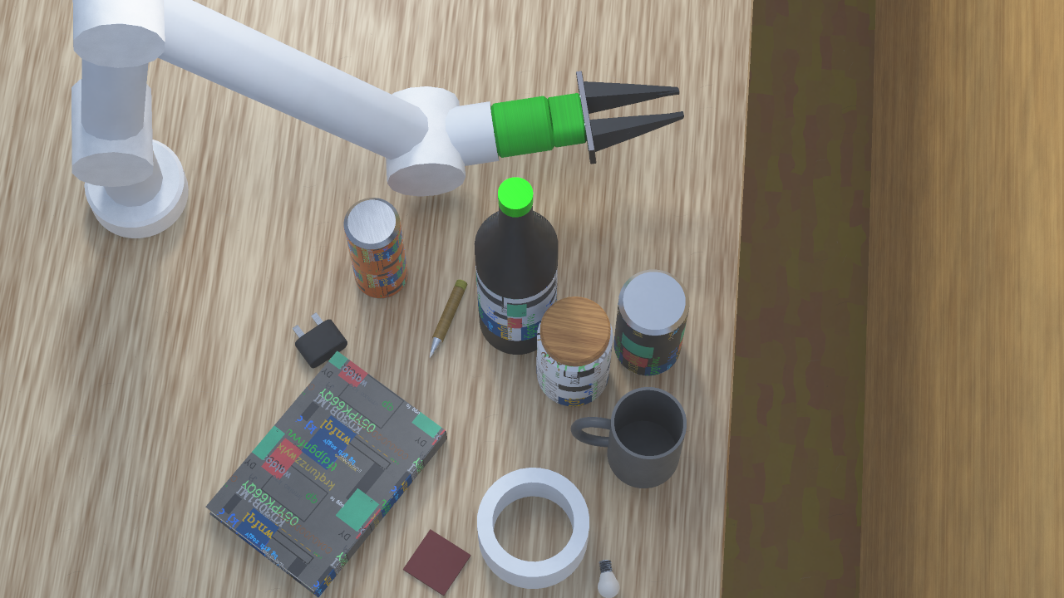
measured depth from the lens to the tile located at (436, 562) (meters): 1.91
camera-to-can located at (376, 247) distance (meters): 1.89
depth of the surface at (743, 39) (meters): 2.12
